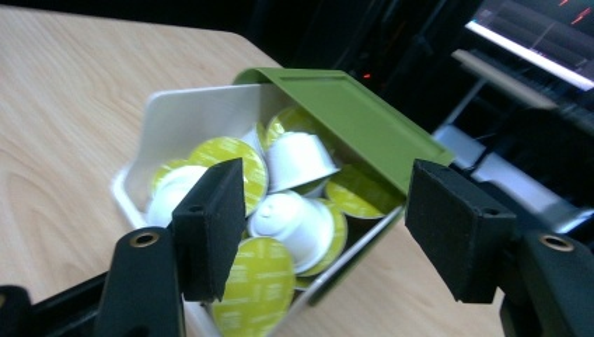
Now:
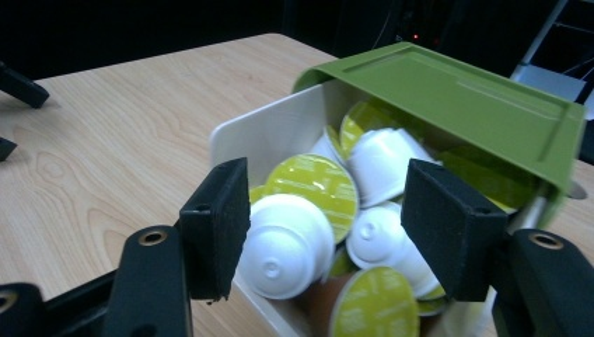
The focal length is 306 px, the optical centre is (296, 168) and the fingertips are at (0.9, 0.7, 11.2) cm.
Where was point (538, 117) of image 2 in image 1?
[422, 153]
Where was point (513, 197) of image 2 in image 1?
[386, 206]
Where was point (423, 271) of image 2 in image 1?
[306, 251]
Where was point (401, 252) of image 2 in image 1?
[291, 231]
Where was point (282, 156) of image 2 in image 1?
[211, 136]
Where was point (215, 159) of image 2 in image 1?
[147, 128]
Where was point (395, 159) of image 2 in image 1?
[304, 157]
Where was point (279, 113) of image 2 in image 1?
[218, 100]
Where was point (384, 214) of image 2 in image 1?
[284, 199]
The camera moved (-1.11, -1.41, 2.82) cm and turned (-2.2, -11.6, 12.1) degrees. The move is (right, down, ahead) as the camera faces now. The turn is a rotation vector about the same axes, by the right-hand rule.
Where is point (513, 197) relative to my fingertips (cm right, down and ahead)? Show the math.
Same point in image 1: (386, 206)
Lens distortion: small
Corrected for the turn = (386, 206) rotated by (2.2, 11.6, -12.1) degrees = (463, 169)
Shift in x = 463 - 513 = -50 px
Pixels from centre = 463 - 296 = 167 px
Depth = (focal length * move right - pixels from centre * move ahead) / shift = (306 * (-1.11) - 167 * 2.82) / (-50) = (-339.66 - 470.94) / (-50) = -810.6 / (-50) = 16.2 cm
Right of the camera = (x - centre x) * depth / focal length = (513 - 296) * 16.2 / 306 = 11.5 cm
Down from the camera = (y - centre y) * depth / focal length = (197 - 168) * 16.2 / 306 = 1.5 cm
Offset = (right, down, depth) - fingertips = (11.5, 1.5, 16.2) - (0.9, 0.7, 11.2) = (10.6, 0.8, 5.0) cm
If I closed now, would that point be between the fingertips? no
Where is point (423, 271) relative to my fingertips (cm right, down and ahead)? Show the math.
Same point in image 1: (306, 251)
Lens distortion: small
Corrected for the turn = (306, 251) rotated by (2.2, 11.6, -12.1) degrees = (385, 230)
Shift in y = 230 - 271 = -41 px
Pixels from centre = 230 - 168 = 62 px
Depth = (focal length * move down - pixels from centre * move ahead) / shift = (306 * (-1.41) - 62 * 2.82) / (-41) = (-431.46 - 174.84) / (-41) = -606.3 / (-41) = 14.8 cm
Right of the camera = (x - centre x) * depth / focal length = (423 - 296) * 14.8 / 306 = 6.1 cm
Down from the camera = (y - centre y) * depth / focal length = (271 - 168) * 14.8 / 306 = 5.0 cm
Offset = (right, down, depth) - fingertips = (6.1, 5.0, 14.8) - (0.9, 0.7, 11.2) = (5.2, 4.3, 3.6) cm
If I closed now, would that point be between the fingertips? no
